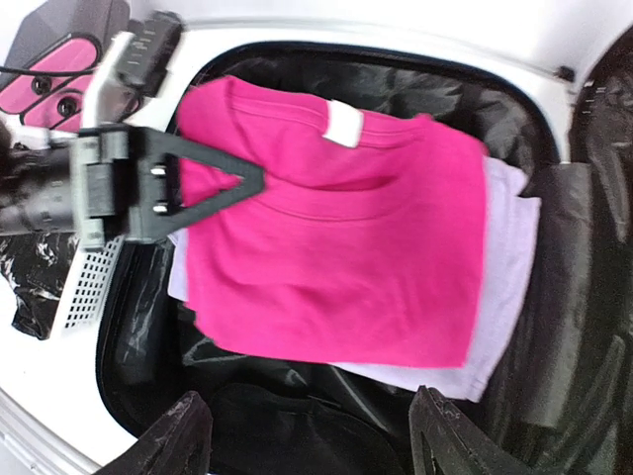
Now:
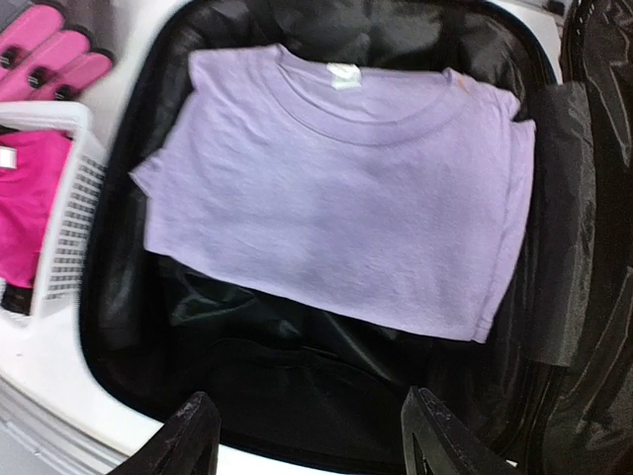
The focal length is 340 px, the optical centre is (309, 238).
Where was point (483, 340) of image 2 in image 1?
[476, 400]
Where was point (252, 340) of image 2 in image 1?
[260, 386]
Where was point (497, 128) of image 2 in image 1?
[502, 203]
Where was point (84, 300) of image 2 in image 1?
[104, 335]
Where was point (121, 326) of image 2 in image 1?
[137, 362]
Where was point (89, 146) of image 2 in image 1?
hidden
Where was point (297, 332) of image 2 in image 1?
[303, 382]
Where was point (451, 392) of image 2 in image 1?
hidden
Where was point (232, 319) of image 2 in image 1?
[243, 364]
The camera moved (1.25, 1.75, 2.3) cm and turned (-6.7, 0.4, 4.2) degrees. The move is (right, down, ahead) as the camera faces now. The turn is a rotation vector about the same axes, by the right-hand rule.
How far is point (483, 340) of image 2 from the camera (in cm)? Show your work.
In image 1: (476, 400)
Lens distortion: too large to triangulate
Depth by eye ≈ 24.7 cm
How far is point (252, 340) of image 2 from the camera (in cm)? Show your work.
In image 1: (260, 386)
Lens distortion: too large to triangulate
Depth by eye ≈ 31.3 cm
